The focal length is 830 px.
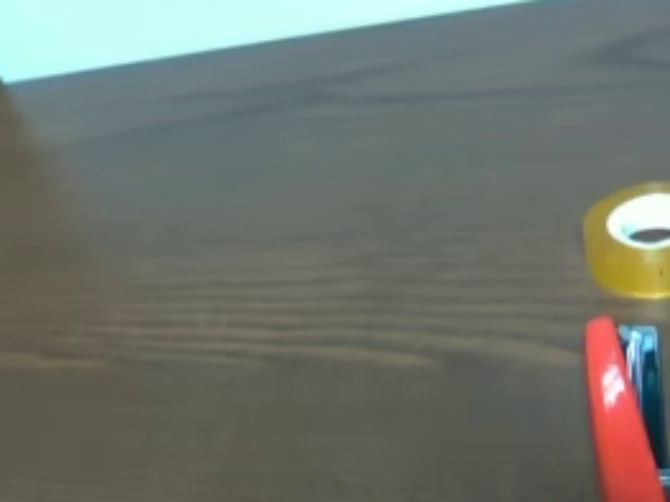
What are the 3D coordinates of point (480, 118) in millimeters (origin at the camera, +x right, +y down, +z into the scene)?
(83, -76, 480)

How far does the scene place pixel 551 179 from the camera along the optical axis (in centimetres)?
41.4

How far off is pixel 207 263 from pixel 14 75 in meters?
0.415

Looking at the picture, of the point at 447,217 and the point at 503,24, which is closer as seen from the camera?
the point at 447,217

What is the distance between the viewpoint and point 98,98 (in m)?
0.662

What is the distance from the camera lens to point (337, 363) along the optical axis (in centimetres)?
34.9

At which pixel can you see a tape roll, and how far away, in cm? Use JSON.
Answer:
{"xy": [653, 240], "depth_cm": 34.9}

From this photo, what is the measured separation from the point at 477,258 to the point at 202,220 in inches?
6.64

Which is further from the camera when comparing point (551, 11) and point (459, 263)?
point (551, 11)

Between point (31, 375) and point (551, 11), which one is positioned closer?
point (31, 375)

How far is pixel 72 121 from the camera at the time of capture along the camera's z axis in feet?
2.094

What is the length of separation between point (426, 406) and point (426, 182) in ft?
0.519

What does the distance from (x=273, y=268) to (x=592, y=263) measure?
0.502ft

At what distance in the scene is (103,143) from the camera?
1.946 feet

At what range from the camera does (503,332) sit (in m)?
0.340

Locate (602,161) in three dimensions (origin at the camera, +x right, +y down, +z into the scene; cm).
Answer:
(13.3, -4.4, 41.7)

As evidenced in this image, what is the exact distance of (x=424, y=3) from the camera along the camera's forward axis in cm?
61.4

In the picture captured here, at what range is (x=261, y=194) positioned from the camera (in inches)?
18.74
